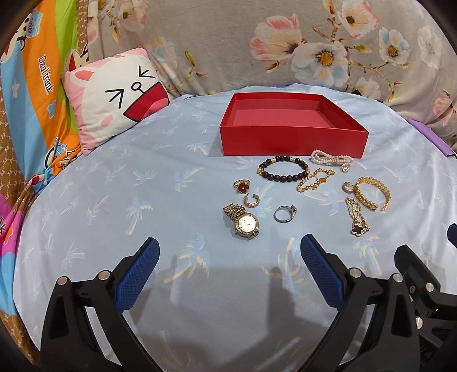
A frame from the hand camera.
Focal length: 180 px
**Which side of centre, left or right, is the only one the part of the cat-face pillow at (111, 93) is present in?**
Left

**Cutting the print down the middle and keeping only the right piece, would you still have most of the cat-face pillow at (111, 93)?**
No

